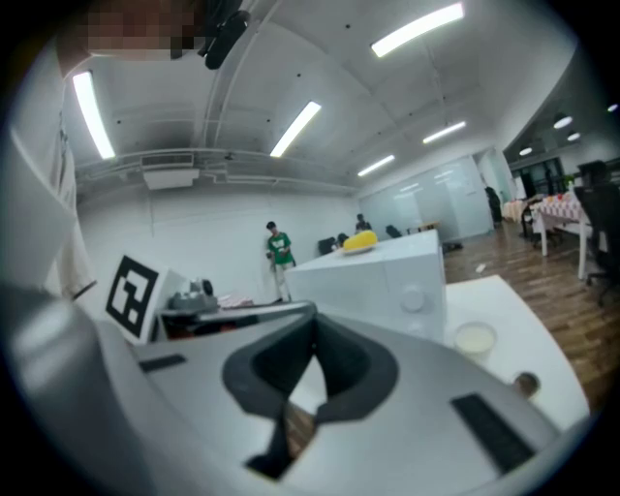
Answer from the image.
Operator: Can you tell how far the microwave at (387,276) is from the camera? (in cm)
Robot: 24.5 cm
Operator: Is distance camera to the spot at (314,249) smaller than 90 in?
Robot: no
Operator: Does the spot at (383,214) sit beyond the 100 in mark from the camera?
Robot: yes
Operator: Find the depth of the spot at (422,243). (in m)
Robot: 0.269 m
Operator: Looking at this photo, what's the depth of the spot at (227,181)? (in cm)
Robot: 257.8 cm
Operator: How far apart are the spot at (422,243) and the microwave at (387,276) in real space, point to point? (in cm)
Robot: 11.7 cm
